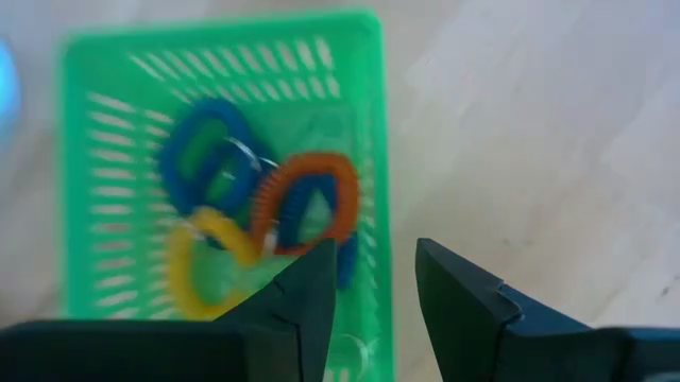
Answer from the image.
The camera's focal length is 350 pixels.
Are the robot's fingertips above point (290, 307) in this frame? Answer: Yes.
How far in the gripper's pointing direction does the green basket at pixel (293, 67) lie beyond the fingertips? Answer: About 45mm.
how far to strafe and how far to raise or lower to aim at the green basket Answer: 29mm to the left, 56mm up.
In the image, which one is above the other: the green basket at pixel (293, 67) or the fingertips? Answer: The green basket at pixel (293, 67).
